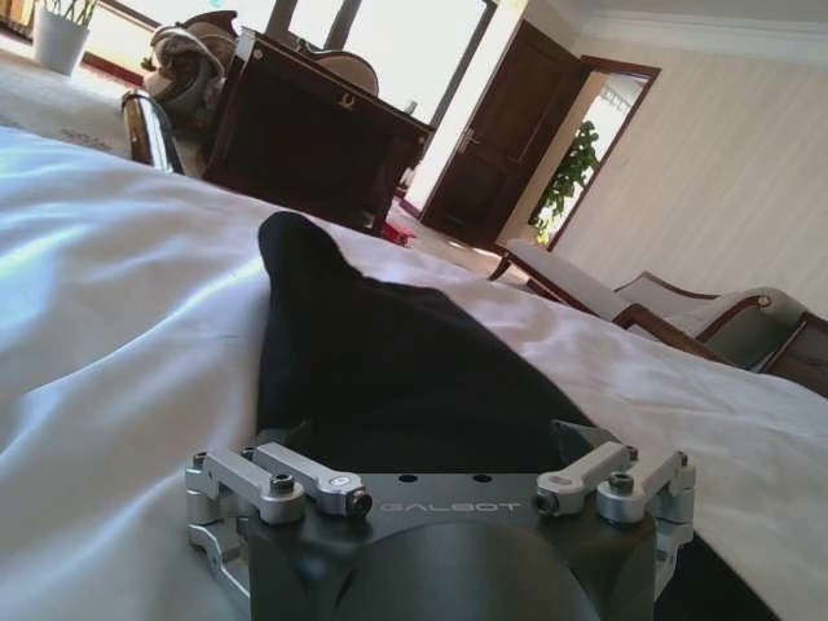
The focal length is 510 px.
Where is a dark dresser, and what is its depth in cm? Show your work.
Position in the image: (303, 141)
Endpoints: (220, 100), (395, 187)
Apparent size = √((395 − 220)² + (187 − 100)²) = 195 px
Physical size ≈ 124.5 cm
Distance from the camera = focal length × physical size / apparent size = 510 × 124.5 / 195 = 325.6 cm
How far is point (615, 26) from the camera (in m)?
4.503
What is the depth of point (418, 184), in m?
4.957
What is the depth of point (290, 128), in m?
2.902
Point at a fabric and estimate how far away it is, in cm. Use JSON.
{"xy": [133, 278], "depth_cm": 23.8}
